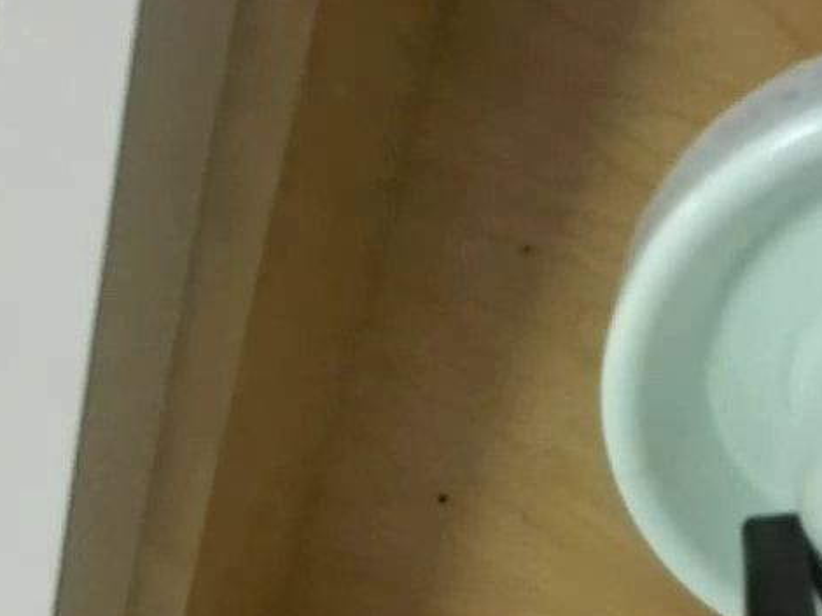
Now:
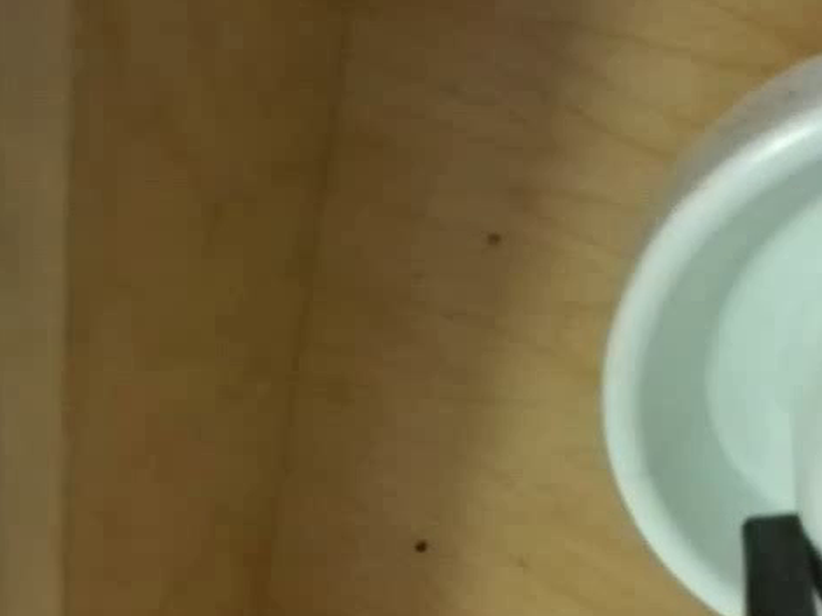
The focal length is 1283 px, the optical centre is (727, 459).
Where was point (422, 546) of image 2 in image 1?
[443, 499]
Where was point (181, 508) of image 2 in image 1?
[276, 441]
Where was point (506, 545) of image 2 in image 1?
[513, 500]
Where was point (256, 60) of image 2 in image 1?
[373, 102]
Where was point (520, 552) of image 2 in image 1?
[524, 506]
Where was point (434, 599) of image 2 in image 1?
[449, 545]
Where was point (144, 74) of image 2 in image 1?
[317, 109]
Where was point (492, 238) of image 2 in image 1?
[524, 247]
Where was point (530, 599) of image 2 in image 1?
[529, 547]
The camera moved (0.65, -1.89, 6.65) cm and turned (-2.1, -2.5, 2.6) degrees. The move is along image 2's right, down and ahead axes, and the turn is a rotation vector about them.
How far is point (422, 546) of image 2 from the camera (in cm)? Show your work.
In image 1: (443, 499)
Lens distortion: small
Corrected for the turn = (443, 499) rotated by (2.1, 2.5, -2.6) degrees = (502, 463)
Parallax in y = 463 - 546 = -83 px
Pixels from centre = 463 - 459 = 4 px
Depth = (focal length × move down - pixels from centre × move ahead) / parallax = (1283 × (-1.89) - 4 × 6.65) / (-83) = (-2424.87 - 26.6) / (-83) = -2451.47 / (-83) = 29.5 cm
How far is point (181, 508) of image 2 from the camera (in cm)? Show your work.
In image 1: (276, 441)
Lens distortion: small
Corrected for the turn = (276, 441) rotated by (2.1, 2.5, -2.6) degrees = (336, 413)
Parallax in x = 336 - 181 = 155 px
Pixels from centre = 336 - 727 = -391 px
Depth = (focal length × move right - pixels from centre × move ahead) / parallax = (1283 × 0.65 - (-391) × 6.65) / 155 = (833.95 - (-2600.15)) / 155 = 3434.1 / 155 = 22.2 cm
